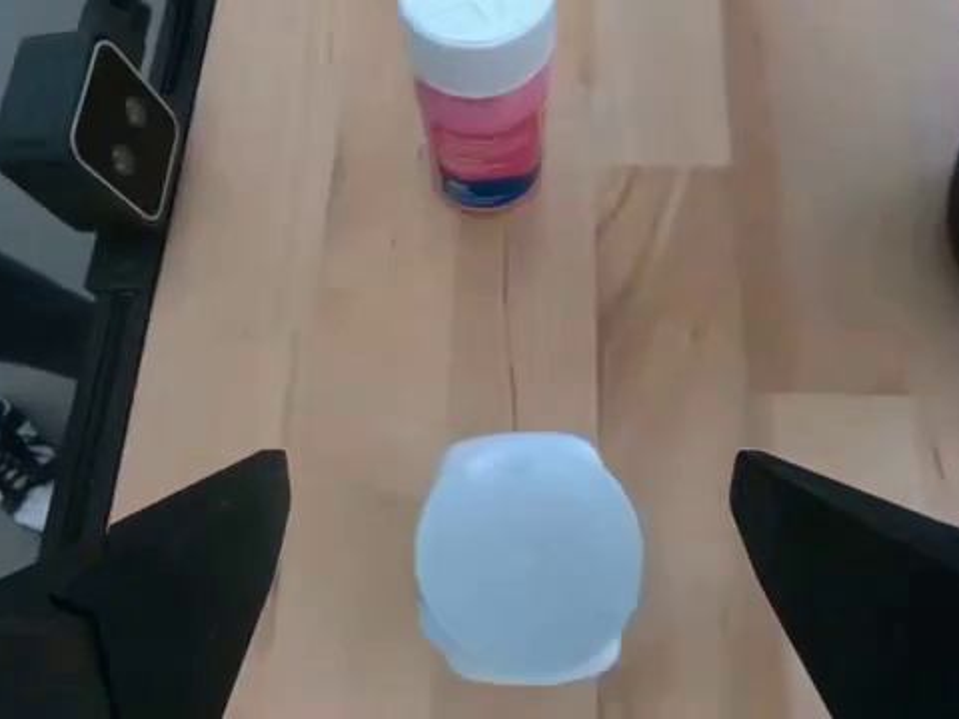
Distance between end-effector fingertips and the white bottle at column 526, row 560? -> 1.4 centimeters
